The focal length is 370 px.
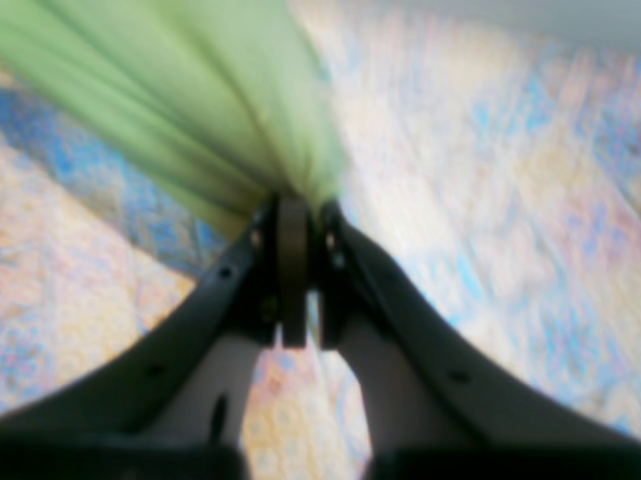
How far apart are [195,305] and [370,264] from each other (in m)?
0.041

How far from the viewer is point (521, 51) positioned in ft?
1.722

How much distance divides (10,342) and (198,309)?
461mm

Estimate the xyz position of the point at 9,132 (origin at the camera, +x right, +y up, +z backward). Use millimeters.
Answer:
(-452, 156, -506)

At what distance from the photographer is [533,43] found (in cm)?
53.1

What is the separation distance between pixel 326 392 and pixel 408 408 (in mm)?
319

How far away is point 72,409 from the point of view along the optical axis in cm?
4.7

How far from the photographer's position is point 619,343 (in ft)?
1.213

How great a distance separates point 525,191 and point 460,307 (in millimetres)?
168

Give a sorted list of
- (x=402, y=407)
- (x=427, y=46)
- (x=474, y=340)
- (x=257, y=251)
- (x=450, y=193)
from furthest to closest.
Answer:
(x=427, y=46)
(x=450, y=193)
(x=474, y=340)
(x=257, y=251)
(x=402, y=407)

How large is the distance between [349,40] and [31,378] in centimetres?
59.9

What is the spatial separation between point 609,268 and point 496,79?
28.3 centimetres

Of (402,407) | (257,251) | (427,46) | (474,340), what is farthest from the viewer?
(427,46)

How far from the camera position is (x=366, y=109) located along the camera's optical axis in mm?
500

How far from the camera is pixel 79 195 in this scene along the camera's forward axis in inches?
18.11

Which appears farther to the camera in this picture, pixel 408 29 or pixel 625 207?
pixel 408 29

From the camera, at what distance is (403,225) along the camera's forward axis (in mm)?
429

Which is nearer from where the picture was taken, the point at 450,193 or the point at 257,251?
the point at 257,251

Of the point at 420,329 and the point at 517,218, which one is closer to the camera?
the point at 420,329

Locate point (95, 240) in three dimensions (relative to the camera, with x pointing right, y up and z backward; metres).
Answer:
(-0.276, 0.000, -0.434)

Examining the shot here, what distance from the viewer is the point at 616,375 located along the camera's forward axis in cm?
35.8

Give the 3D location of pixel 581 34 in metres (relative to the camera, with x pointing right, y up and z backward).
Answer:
(0.335, 0.265, -0.482)

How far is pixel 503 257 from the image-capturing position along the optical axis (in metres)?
0.410
